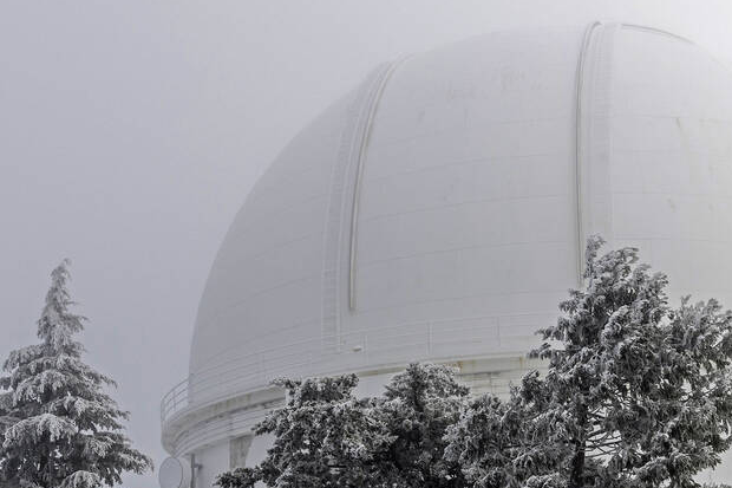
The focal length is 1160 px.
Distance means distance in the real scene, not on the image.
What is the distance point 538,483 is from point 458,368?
15203mm

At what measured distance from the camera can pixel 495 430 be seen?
14.7 m

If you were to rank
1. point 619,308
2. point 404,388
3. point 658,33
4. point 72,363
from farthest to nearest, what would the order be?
point 658,33 > point 72,363 > point 404,388 > point 619,308

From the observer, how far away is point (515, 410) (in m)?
14.6

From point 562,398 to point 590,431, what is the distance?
1.68 ft

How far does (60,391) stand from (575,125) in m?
15.3

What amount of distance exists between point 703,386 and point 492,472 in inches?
107

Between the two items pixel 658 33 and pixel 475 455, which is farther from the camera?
pixel 658 33

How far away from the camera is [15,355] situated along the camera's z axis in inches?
1111

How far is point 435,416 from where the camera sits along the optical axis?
54.0 ft

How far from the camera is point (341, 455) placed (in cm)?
1555

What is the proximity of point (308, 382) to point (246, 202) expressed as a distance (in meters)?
22.0

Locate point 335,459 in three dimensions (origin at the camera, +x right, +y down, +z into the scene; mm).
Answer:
(-398, 2880, 15503)

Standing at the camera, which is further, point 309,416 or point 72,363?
point 72,363

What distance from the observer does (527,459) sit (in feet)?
45.2

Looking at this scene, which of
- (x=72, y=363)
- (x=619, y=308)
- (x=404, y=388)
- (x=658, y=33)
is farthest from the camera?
(x=658, y=33)

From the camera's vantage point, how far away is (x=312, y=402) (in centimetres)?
1645

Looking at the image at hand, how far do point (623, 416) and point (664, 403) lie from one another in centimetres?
48

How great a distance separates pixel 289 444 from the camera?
1589 cm

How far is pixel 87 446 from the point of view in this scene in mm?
26460

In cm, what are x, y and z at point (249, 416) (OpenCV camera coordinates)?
(-324, 483, 3227)

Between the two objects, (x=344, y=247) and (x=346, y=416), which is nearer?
(x=346, y=416)

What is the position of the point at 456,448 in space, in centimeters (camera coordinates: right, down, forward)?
(115, 260, 1487)
